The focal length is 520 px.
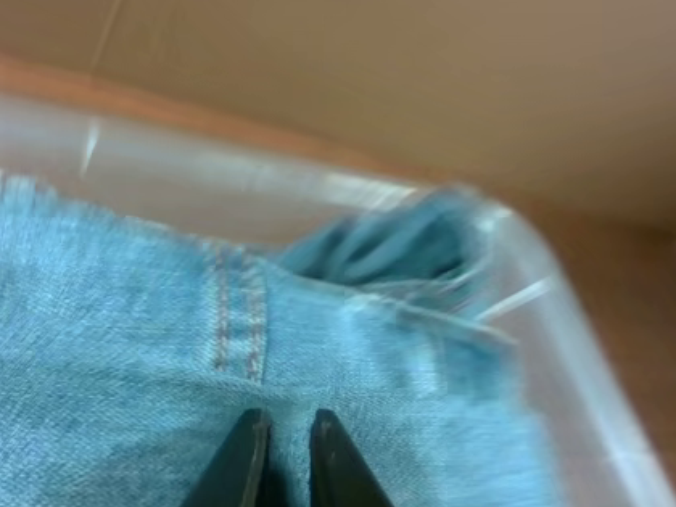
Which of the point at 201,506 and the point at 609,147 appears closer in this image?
the point at 201,506

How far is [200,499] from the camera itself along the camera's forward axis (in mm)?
62

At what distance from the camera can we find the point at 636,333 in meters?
0.508

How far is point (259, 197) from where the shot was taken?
320 mm

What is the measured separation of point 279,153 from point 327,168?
0.039 meters

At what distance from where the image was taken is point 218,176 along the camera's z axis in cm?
31.0

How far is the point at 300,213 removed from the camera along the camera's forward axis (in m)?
0.333

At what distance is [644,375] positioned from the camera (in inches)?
18.67

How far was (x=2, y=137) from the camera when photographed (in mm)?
242

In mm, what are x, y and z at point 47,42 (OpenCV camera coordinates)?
(-159, -115, 271)

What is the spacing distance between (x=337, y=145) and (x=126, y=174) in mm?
170

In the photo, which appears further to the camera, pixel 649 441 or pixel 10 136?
pixel 649 441

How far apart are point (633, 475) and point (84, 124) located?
43.0cm

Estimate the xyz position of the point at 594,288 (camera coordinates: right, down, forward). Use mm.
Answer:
(239, 33, 509)

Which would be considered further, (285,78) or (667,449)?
(667,449)

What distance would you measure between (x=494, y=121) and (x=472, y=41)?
0.318ft

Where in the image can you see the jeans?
(20, 361)

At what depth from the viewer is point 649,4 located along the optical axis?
1.172ft
